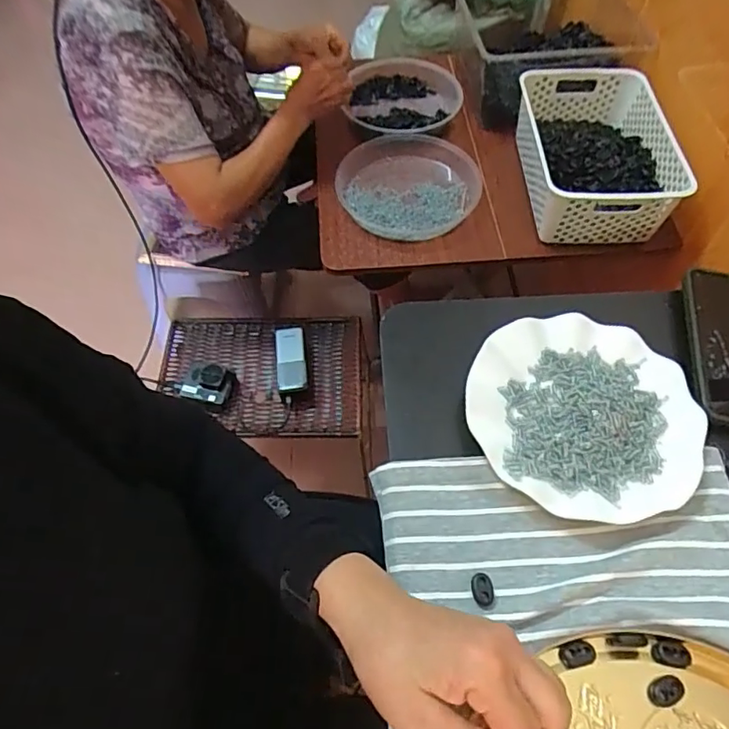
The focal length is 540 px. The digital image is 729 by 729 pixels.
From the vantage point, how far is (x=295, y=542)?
14.34 inches

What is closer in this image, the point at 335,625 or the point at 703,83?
the point at 335,625

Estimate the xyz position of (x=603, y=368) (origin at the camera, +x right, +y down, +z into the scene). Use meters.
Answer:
(0.210, 0.004, 0.471)

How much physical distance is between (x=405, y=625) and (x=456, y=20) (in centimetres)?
144.2

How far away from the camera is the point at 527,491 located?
1.330 feet

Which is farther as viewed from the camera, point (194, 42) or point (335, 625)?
point (194, 42)

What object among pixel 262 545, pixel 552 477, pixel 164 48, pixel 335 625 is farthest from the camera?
pixel 164 48

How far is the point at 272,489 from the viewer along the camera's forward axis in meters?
0.385

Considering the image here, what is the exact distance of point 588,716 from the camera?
1.128 feet

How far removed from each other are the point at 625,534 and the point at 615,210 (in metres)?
0.542

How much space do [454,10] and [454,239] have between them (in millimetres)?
795

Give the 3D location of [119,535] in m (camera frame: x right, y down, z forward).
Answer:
(-0.160, 0.112, 0.350)

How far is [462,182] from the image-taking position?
934mm

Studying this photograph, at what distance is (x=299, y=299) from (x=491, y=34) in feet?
2.781

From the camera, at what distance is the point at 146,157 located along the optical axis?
2.694 feet

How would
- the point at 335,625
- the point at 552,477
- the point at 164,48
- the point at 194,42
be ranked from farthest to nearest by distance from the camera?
the point at 194,42 → the point at 164,48 → the point at 552,477 → the point at 335,625

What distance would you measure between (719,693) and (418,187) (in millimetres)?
779

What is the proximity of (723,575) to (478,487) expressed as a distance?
0.182m

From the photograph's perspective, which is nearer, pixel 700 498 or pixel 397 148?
pixel 700 498

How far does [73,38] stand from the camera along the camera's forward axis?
0.777 metres

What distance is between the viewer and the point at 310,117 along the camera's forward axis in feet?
3.002

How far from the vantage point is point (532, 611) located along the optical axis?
1.227 feet

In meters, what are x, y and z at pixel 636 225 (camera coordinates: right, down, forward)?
(0.411, -0.210, 0.810)
